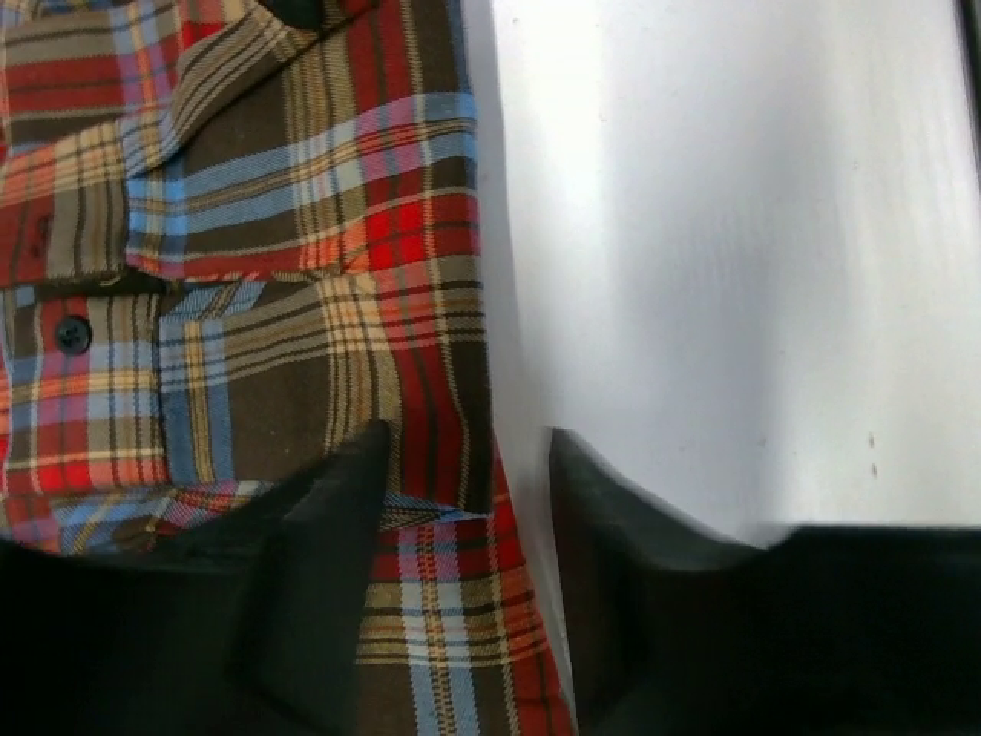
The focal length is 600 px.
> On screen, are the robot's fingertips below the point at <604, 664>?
No
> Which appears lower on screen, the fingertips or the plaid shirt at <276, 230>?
The fingertips
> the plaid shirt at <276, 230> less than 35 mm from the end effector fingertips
No
